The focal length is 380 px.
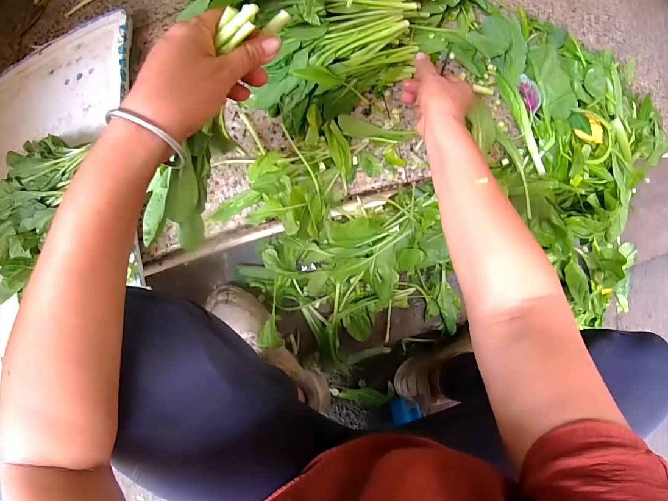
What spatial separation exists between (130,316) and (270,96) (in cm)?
31.2

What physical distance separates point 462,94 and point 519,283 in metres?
0.231

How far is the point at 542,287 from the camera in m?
0.264

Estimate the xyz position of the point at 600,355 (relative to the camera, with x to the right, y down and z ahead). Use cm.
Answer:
(28.5, 10.6, 31.8)

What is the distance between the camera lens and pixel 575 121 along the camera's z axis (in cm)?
41.3

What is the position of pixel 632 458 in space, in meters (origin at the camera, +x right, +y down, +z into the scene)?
(0.159, 0.107, 0.129)

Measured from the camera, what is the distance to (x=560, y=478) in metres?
0.147

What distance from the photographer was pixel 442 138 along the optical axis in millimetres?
355

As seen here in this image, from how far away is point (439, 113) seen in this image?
36.4 centimetres

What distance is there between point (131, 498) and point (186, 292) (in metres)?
0.588

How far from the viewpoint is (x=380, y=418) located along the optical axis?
0.698 m

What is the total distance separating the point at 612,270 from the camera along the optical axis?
1.692 ft

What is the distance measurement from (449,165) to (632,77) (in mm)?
512

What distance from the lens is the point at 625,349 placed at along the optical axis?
306 millimetres

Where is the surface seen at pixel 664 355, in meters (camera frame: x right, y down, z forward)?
(0.364, 0.103, 0.283)

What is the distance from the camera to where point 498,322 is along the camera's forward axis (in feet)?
0.888
